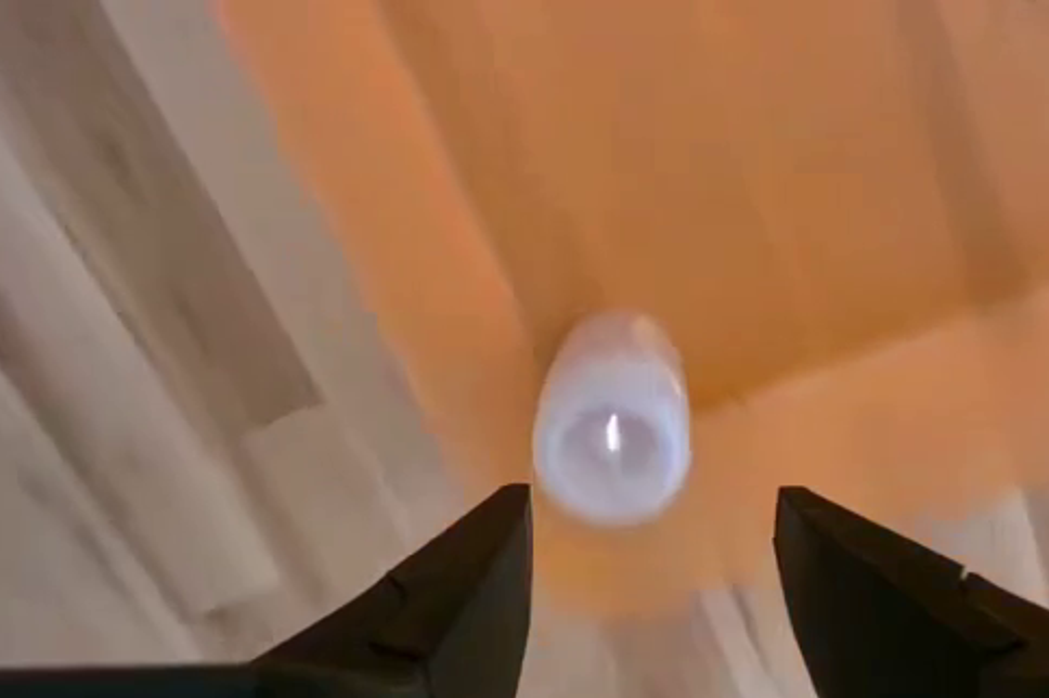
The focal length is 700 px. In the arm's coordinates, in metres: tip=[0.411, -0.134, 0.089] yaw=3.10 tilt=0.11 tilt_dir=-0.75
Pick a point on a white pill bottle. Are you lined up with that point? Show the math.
White pill bottle: at (612, 443)
Going straight down, the gripper lands at: (664, 438)
Error right in the picture ≈ -0.011 m
Error up in the picture ≈ 0.000 m
Picture right, in the arm's axes = (cos(yaw), sin(yaw)) = (cos(3.10), sin(3.10)) = (-0.999, 0.042)
Picture up, in the arm's axes = (-sin(yaw), cos(yaw)) = (-0.042, -0.999)
Move = error right * picture right + error up * picture up = -0.011 * (-0.999, 0.042) + 0.000 * (-0.042, -0.999) = (0.011, 0.000) m
New position = tip + move = (0.411, -0.134) + (0.011, 0.000) = (0.422, -0.134) m
Length of the move = sqrt(0.011^2 + 0.000^2) = 0.011 m
Lined up (within 0.02 m)? 0.011 < 0.02, so yes
